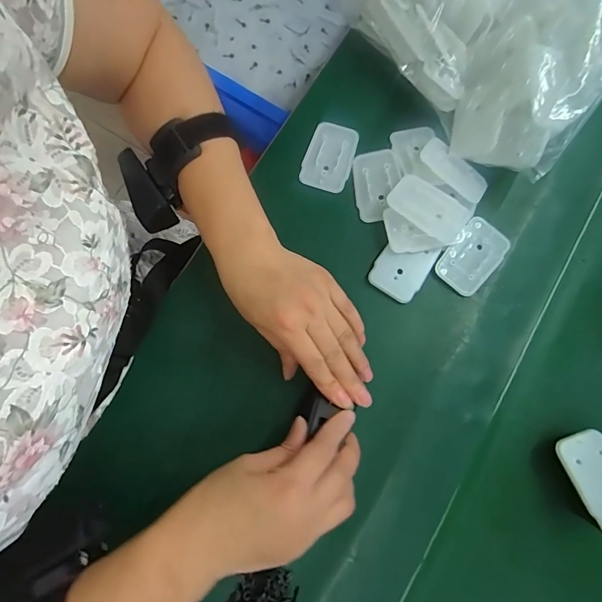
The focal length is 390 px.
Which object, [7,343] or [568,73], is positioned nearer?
[7,343]

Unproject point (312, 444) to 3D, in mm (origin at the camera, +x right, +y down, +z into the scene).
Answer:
(8, 97, 264)

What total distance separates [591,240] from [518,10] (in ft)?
0.682

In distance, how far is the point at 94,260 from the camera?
21.0 cm

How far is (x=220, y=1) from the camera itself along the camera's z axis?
62.7cm

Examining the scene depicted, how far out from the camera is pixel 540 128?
32.0 cm

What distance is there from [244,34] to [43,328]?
61.0cm

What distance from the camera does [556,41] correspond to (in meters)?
0.314

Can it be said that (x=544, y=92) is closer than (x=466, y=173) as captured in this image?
Yes

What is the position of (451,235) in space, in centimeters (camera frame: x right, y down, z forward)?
(13.2, -5.8, 34.2)

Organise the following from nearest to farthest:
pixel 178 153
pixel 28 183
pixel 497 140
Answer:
pixel 28 183, pixel 178 153, pixel 497 140

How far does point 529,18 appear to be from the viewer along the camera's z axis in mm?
321

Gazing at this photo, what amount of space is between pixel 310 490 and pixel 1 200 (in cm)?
22.5

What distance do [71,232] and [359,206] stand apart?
24.4 cm

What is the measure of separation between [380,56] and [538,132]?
0.162 metres

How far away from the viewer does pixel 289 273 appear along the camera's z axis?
0.295m

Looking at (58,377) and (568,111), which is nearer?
(58,377)

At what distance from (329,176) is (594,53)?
22.6 cm

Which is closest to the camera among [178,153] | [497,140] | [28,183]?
[28,183]

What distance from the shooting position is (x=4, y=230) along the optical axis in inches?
7.00

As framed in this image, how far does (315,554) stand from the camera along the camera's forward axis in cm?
31.3

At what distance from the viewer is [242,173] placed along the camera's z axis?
1.033 ft

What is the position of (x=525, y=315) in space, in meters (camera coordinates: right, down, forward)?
(0.197, 0.013, 0.343)
